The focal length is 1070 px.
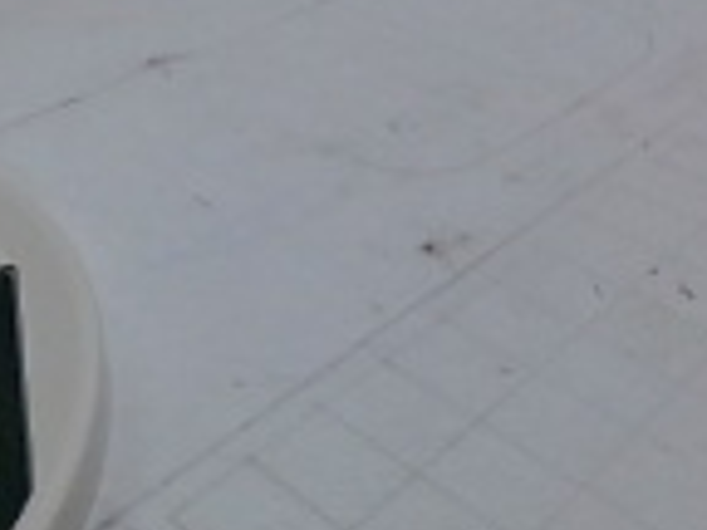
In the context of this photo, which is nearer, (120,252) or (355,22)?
(120,252)

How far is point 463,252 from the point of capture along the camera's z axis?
0.256 metres

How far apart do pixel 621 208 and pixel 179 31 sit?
15.3 centimetres

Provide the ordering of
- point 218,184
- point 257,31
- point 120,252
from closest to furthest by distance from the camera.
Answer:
point 120,252, point 218,184, point 257,31

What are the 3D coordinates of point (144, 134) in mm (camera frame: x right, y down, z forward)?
(-57, -35, 289)

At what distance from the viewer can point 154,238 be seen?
25.0cm

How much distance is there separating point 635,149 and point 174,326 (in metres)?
0.148

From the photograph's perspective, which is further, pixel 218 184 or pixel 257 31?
pixel 257 31

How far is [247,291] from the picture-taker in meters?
0.237

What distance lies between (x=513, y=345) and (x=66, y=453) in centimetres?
9.8

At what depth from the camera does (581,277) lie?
252mm

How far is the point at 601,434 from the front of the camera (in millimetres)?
210

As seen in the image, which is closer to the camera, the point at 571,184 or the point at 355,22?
the point at 571,184

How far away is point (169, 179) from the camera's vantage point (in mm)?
272

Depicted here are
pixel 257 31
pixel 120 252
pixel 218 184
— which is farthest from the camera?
pixel 257 31

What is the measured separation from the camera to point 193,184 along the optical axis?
27.1cm

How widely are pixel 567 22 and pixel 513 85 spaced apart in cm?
5.8

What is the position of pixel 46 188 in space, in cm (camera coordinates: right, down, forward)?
(-7.7, -1.9, 26.2)

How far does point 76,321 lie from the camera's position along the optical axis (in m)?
0.206

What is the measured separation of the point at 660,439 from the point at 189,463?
9.1 centimetres

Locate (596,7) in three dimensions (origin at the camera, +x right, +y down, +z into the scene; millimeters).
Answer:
(86, -92, 387)

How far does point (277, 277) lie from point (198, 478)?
6.3 centimetres

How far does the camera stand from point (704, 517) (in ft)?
0.639
